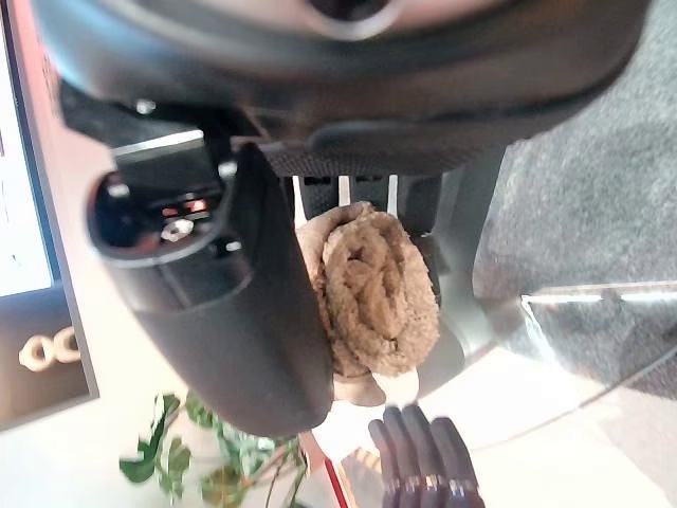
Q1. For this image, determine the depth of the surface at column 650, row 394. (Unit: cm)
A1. The depth is 49.2 centimeters.

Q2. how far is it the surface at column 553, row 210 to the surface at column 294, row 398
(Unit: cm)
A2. roughly 62.7 centimeters

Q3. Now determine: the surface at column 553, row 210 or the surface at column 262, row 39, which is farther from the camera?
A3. Farther: the surface at column 553, row 210

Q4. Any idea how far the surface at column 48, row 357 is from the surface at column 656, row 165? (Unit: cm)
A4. They're about 180.0 centimeters apart.

